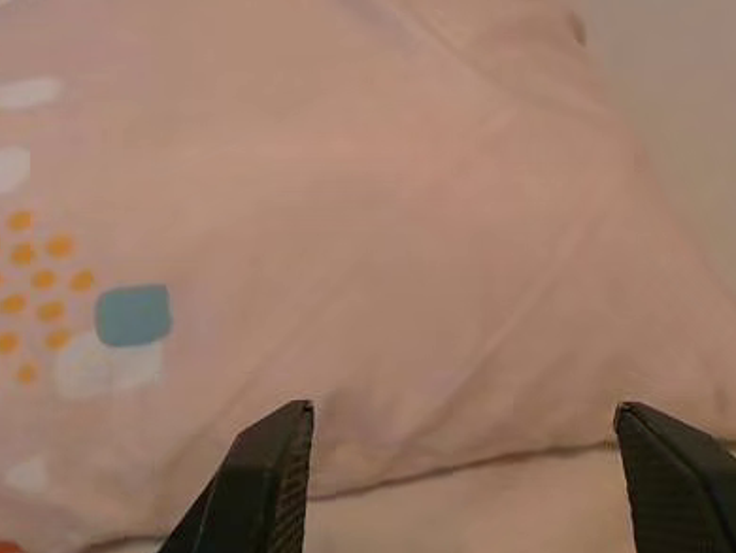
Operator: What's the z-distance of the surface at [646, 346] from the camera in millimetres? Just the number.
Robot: 294
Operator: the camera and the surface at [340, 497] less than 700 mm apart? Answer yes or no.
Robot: Yes
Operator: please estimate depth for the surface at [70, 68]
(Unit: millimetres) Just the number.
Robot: 296
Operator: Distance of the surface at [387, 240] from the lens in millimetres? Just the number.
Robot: 276
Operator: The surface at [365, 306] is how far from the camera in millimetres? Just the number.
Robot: 272
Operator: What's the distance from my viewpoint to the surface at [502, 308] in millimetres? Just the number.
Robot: 281
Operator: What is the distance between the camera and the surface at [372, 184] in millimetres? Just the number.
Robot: 280
